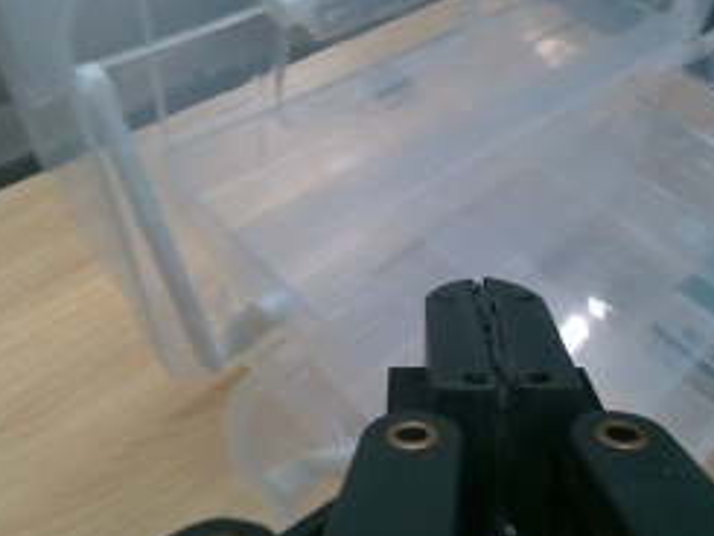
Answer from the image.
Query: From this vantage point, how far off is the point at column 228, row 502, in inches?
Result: Approximately 12.9 inches
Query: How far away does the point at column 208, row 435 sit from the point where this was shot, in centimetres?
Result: Approximately 35.2 centimetres
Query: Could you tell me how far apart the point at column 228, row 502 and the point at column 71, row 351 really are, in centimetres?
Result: Approximately 13.9 centimetres
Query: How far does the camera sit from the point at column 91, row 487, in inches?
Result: Approximately 13.1 inches
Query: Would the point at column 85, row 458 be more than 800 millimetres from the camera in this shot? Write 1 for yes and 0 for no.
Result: 0
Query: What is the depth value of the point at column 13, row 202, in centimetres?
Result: Approximately 47.1 centimetres
